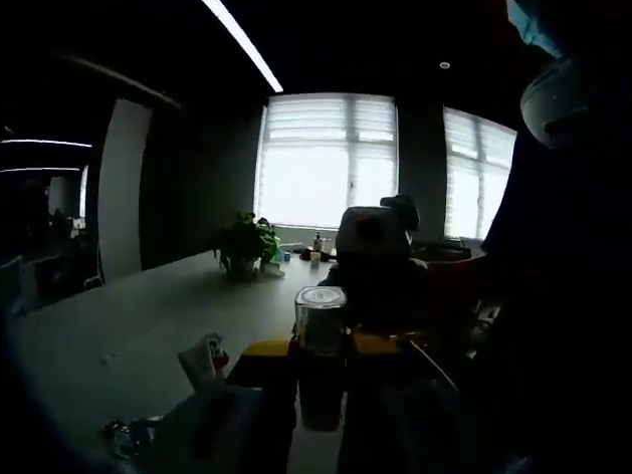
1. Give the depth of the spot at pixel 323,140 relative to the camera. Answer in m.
2.43 m.
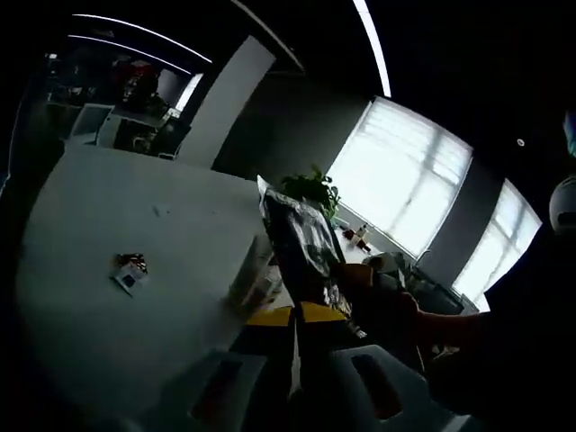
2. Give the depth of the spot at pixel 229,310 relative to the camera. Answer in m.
0.35 m.
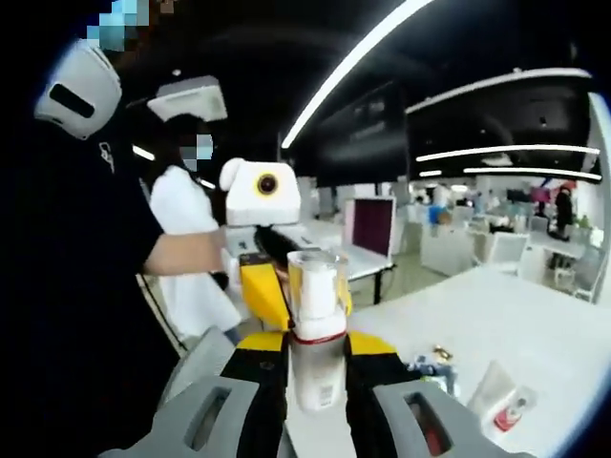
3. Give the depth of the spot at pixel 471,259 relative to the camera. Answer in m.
2.09 m.
